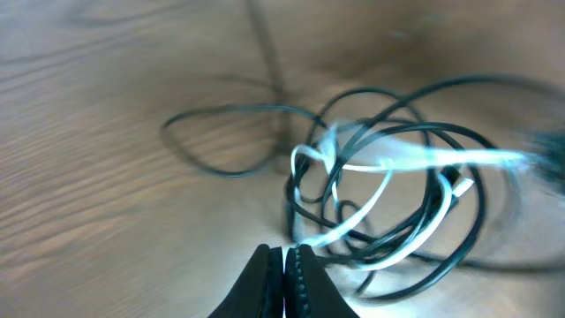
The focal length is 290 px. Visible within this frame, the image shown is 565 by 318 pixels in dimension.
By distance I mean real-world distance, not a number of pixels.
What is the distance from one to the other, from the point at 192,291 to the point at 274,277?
27.0 centimetres

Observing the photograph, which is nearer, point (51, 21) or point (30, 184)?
point (30, 184)

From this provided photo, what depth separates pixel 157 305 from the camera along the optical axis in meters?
0.300

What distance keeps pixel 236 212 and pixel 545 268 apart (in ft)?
1.222

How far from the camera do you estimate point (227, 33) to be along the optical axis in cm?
35.8

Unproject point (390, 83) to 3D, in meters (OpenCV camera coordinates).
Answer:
(0.135, -0.096, 0.363)

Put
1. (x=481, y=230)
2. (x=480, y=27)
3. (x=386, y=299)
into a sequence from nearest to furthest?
(x=386, y=299)
(x=481, y=230)
(x=480, y=27)

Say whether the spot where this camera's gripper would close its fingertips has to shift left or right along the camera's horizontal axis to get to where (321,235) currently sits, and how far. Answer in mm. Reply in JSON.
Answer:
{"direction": "right", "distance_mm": 43}

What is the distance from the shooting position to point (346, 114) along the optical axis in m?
0.352

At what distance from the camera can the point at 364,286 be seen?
12.58 inches

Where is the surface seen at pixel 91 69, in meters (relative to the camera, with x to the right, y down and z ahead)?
(-0.229, -0.107, 0.337)

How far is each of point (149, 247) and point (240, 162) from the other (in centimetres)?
13.5

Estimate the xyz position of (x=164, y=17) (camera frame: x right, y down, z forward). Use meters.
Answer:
(-0.150, -0.177, 0.355)

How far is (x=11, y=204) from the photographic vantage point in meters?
0.305

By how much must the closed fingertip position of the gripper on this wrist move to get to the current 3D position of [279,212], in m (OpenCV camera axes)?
(-0.005, 0.026, 0.230)

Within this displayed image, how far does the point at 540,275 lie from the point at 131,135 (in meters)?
0.508

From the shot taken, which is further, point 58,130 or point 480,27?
point 480,27

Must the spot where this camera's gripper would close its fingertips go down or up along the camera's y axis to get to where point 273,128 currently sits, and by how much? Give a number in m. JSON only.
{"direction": "up", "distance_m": 0.070}

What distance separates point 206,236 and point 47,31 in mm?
311

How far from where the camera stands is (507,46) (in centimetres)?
38.6

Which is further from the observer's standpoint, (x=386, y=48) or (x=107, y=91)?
(x=386, y=48)

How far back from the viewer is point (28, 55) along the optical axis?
0.334 m

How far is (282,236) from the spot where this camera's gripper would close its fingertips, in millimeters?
232

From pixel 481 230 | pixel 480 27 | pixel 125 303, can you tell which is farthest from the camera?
pixel 480 27

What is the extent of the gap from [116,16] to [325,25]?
262 mm

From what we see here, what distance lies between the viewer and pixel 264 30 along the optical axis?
362 millimetres

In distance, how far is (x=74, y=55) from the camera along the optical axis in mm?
338
